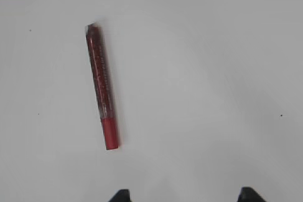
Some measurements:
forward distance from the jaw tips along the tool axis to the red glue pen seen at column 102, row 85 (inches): 8.1
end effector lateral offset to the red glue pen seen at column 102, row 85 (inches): 3.0 to the left
